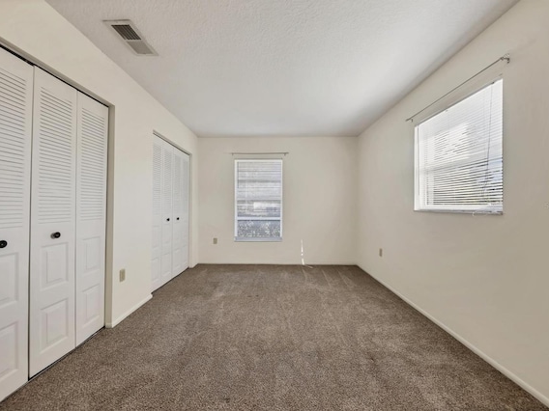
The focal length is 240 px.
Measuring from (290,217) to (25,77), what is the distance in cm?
385

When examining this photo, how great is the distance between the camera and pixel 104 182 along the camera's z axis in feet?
7.31

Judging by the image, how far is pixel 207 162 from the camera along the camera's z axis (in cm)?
468

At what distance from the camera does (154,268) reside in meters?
3.16

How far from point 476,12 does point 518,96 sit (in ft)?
2.09

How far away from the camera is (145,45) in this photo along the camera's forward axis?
1.98 metres

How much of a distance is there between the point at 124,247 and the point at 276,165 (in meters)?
3.03

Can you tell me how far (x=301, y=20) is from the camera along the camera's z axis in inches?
68.3

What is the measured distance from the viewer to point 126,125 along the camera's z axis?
7.99ft

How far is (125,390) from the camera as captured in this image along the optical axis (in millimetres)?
1493

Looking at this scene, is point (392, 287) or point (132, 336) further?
point (392, 287)

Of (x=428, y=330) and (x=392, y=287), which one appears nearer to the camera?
(x=428, y=330)

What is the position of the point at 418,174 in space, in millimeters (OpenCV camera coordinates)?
(1620, -354, 2791)

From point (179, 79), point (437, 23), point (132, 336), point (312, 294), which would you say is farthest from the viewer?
point (312, 294)

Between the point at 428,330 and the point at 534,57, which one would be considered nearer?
the point at 534,57

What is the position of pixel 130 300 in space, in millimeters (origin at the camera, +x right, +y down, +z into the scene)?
(-1511, 992, 2523)

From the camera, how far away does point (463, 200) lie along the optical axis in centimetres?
213

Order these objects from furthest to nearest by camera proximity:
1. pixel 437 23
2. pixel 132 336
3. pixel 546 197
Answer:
pixel 132 336, pixel 437 23, pixel 546 197

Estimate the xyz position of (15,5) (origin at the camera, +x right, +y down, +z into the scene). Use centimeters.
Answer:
(-150, -116, 139)

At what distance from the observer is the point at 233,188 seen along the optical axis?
469cm

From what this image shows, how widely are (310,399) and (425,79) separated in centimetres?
301

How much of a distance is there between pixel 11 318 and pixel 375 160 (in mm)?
4231

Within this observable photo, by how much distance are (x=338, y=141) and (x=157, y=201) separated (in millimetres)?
3367
